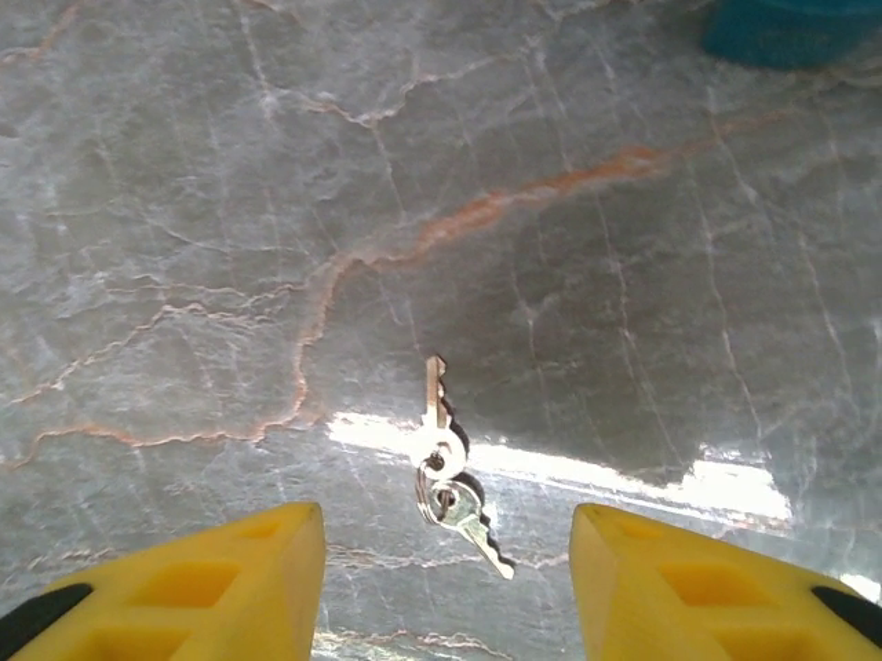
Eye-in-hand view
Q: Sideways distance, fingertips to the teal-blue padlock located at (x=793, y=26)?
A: Right 6.0cm
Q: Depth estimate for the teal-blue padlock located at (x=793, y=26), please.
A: 9.3cm
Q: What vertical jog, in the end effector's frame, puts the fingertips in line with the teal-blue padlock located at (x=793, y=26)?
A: Up 7.9cm
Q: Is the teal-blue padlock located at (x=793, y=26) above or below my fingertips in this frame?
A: Above
